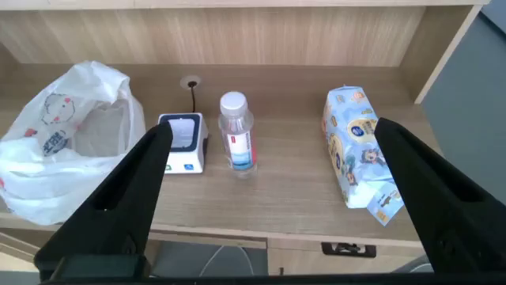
1. The white cap at (232, 102): how wide?
The real-world width of the white cap at (232, 102) is close to 3.8cm.
2. To pick up the bottle at (236, 117), how wide is it across?
A gripper closing on the bottle at (236, 117) needs an opening of about 4.6cm.
3. Who's farther from the camera here, the bottle at (236, 117) or the bag at (76, 130)?
Of the bottle at (236, 117) and the bag at (76, 130), the one with the larger depth is the bag.
